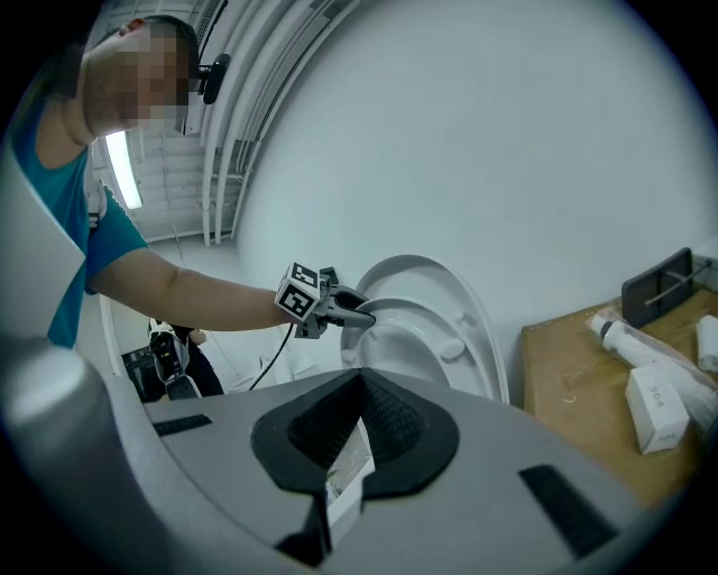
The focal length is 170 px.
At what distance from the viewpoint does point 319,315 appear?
30.5cm

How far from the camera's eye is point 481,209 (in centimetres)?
40.9

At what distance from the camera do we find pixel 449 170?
436 mm

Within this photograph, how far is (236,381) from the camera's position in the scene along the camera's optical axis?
1889mm

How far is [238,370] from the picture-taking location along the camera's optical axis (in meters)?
1.962

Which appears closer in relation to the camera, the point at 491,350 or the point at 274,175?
the point at 491,350

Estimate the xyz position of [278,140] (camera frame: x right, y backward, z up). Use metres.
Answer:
(-0.658, -1.018, 1.138)

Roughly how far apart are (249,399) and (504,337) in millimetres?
628

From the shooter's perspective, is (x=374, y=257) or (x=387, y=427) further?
(x=374, y=257)

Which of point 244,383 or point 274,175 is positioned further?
point 244,383

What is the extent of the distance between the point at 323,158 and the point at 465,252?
82.3cm

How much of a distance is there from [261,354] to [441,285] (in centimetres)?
216.2

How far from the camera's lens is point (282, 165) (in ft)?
3.418

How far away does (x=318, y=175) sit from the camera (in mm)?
821

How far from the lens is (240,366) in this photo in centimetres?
199.5

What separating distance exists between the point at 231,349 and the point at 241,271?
121.1cm

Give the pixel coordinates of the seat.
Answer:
[411,328]

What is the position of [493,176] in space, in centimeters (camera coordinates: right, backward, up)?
(37.1, -36.2, 30.8)
